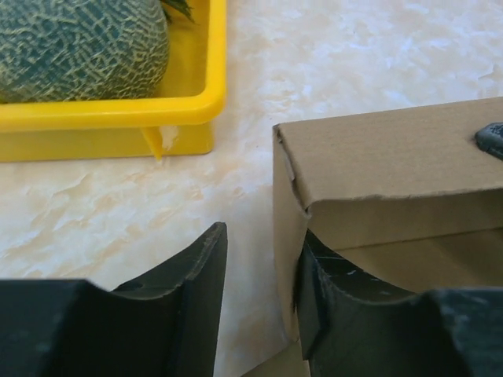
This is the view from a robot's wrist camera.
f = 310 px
Going by the picture, should the box at pixel [168, 123] be shifted left or right to make it more off-centre?
A. right
B. left
-> B. left
With sorted(objs, key=lambda o: o.x), would the thin cardboard at pixel [395, 188] appear after or before a detection at the image's centre column?
A. after
B. before
-> A. after
